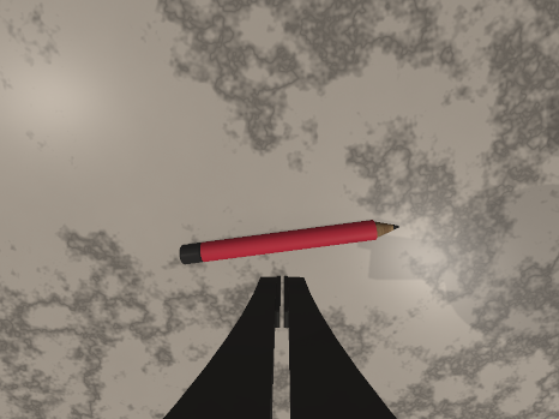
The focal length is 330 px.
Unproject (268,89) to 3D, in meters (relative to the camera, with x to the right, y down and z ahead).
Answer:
(-0.006, -0.059, 0.159)

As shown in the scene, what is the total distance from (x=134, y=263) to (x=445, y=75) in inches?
7.51

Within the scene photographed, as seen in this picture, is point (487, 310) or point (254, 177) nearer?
point (254, 177)

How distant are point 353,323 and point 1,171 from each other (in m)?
0.211

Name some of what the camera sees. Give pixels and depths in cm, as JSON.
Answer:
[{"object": "pen", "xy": [283, 241], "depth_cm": 17.1}]

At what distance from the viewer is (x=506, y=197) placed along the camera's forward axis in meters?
0.176

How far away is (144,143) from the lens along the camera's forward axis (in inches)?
6.51

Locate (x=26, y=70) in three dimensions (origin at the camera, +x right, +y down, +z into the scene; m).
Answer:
(-0.122, -0.067, 0.154)

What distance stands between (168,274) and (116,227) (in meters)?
0.038

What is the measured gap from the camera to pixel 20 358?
203 millimetres

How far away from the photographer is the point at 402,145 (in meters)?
0.168

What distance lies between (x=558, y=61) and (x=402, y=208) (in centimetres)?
10.0

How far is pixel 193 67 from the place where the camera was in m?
0.155

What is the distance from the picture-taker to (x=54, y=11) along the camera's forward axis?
147mm

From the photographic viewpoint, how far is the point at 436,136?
16.6 cm

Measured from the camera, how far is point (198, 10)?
14.8 cm
